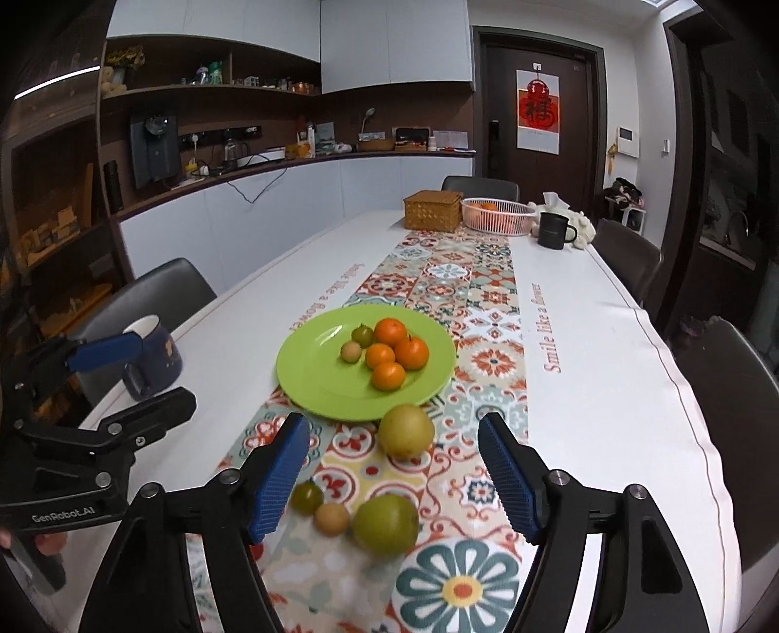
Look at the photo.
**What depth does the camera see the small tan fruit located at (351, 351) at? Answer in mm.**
361 mm

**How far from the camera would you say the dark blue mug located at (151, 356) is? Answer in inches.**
12.0 in

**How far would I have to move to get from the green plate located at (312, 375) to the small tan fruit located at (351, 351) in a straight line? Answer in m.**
0.056 m

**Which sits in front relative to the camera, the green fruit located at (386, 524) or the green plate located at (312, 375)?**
the green fruit

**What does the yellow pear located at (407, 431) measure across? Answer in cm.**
5.0 cm

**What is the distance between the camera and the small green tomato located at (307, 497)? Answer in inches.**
8.2 in

